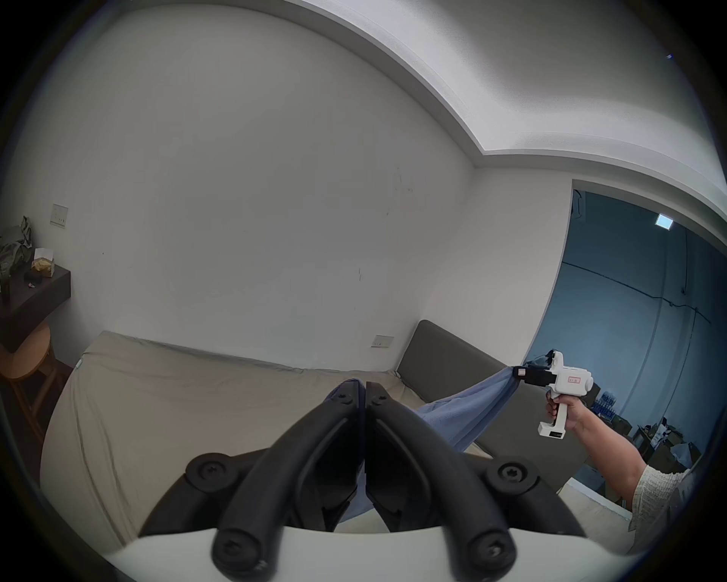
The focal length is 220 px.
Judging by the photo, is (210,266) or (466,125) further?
(466,125)

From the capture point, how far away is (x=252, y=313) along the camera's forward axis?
97.1 cm

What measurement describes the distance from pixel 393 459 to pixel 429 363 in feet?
4.894

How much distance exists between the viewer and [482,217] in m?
1.386

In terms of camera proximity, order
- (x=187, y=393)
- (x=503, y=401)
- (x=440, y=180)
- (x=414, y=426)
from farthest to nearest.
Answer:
(x=440, y=180) > (x=187, y=393) > (x=503, y=401) > (x=414, y=426)

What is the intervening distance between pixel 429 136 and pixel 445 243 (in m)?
0.777

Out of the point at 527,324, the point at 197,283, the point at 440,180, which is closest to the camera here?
the point at 197,283

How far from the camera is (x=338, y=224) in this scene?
1.060m

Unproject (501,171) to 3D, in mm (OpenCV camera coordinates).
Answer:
(1083, -940, 1286)

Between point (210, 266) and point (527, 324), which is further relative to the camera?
point (527, 324)

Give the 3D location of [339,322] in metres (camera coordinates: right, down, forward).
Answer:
(-0.139, 0.181, 1.257)

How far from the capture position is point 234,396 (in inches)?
29.57

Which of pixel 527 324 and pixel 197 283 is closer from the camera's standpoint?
pixel 197 283

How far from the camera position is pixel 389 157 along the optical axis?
3.521 feet

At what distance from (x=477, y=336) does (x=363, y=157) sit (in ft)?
4.167

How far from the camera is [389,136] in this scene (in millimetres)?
1027

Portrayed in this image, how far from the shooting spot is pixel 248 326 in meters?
0.979

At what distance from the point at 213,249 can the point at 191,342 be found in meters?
0.488

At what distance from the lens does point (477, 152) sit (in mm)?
1288

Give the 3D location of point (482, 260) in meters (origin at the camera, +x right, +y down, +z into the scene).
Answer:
(0.829, -0.219, 1.343)

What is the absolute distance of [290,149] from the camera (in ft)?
2.669

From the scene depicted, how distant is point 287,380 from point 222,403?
402 millimetres

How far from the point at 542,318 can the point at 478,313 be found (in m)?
0.431
